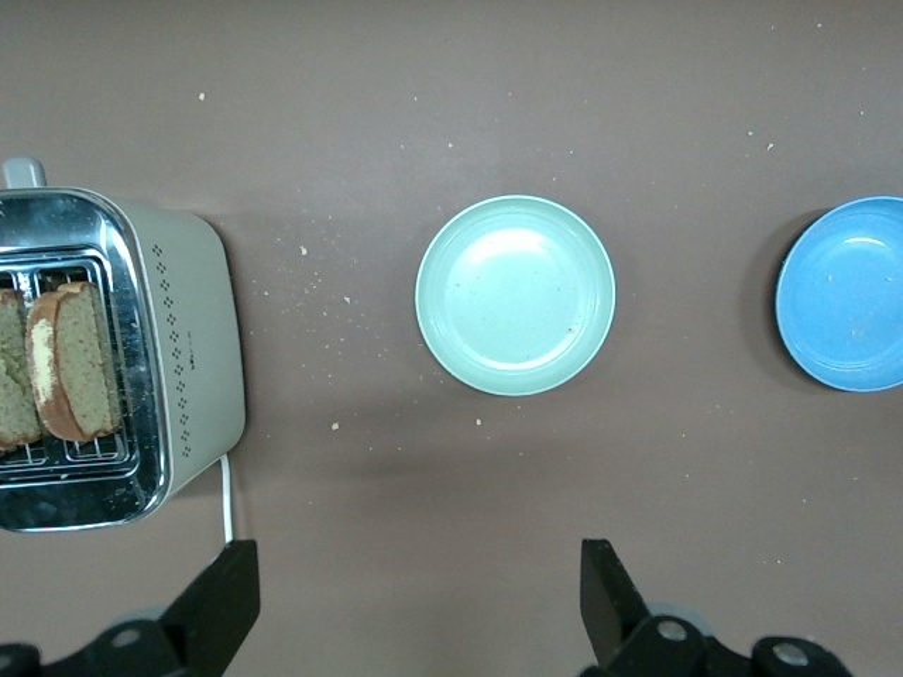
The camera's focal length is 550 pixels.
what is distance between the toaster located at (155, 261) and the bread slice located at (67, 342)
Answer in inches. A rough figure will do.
3 in

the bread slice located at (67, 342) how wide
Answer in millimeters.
52 mm

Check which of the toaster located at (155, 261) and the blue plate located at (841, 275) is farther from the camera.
The blue plate

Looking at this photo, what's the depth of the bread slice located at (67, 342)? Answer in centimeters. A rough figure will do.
35 cm

